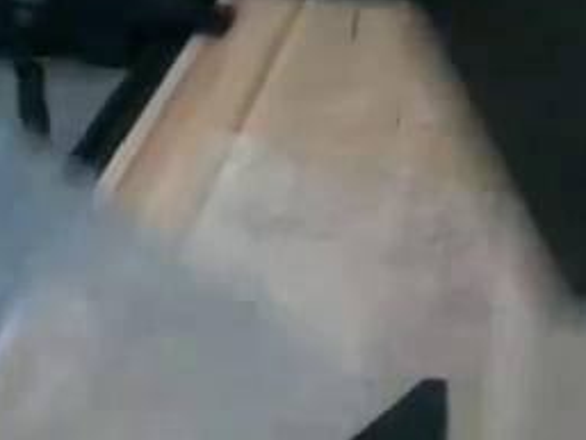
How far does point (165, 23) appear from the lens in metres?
0.503

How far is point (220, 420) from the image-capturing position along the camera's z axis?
279 mm

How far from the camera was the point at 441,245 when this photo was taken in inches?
13.09

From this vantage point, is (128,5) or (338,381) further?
(128,5)

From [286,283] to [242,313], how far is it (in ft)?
0.076

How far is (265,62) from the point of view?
0.459 m

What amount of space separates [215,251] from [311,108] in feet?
0.383

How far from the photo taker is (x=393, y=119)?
405 millimetres

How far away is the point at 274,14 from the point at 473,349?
29.5cm

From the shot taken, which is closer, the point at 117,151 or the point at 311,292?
the point at 311,292

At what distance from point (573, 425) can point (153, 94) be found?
0.296 m

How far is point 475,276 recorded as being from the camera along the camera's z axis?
1.034 ft

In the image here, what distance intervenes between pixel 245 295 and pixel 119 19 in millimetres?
263

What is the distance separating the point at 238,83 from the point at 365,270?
16.6cm

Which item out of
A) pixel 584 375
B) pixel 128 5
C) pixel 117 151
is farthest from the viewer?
pixel 128 5

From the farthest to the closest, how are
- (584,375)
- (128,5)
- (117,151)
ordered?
(128,5) → (117,151) → (584,375)

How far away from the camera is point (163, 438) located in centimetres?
27.6

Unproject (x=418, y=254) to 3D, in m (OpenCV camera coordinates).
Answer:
(0.057, 0.015, 0.329)

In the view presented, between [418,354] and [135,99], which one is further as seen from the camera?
[135,99]

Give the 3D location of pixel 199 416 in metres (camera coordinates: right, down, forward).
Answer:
(-0.033, 0.073, 0.281)

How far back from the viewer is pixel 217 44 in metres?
0.478

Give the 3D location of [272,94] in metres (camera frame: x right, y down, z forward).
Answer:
(-0.009, -0.070, 0.434)

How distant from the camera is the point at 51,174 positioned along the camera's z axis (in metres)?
0.398
